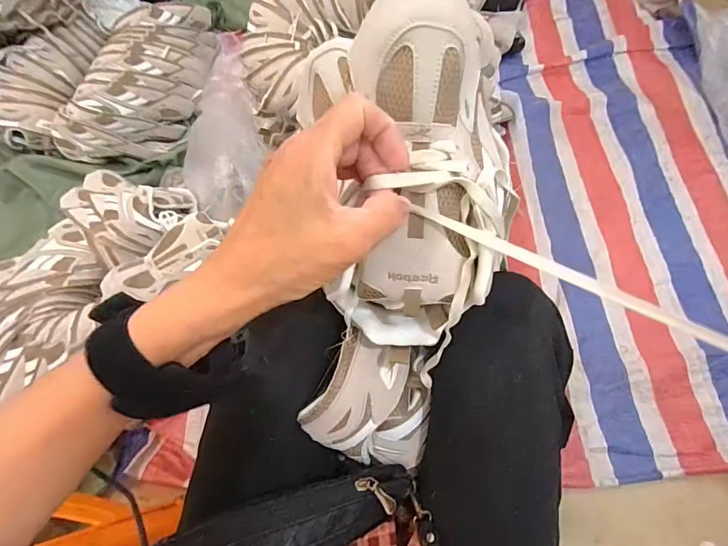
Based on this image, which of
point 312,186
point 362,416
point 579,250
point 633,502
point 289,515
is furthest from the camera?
point 579,250

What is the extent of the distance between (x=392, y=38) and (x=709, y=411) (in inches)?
34.94

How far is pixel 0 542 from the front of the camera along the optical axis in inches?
8.25

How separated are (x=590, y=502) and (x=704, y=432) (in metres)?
0.257

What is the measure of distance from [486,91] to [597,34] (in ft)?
1.686

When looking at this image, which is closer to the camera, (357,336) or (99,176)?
(357,336)

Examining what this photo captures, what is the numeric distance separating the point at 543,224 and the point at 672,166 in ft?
1.173

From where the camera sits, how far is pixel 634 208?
0.872 m

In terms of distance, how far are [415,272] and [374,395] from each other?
0.391 feet

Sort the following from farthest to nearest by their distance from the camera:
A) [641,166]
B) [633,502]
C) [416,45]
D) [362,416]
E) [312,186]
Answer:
[641,166], [633,502], [362,416], [416,45], [312,186]

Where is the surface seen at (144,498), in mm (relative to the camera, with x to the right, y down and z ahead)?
(-372, 386, 763)

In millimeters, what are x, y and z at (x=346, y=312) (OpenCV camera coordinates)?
(-13, 32, 346)

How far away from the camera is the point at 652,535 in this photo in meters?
0.688

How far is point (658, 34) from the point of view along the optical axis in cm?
100.3

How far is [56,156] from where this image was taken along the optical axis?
100.0 centimetres

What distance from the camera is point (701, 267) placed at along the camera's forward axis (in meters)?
0.837

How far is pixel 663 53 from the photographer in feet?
3.260

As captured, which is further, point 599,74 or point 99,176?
point 599,74

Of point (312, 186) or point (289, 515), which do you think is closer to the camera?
point (312, 186)

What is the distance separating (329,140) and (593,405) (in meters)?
0.779

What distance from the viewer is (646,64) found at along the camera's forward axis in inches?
39.72

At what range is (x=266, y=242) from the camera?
20.0cm

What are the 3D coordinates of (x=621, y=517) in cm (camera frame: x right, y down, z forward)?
(43.9, 41.7, 69.5)
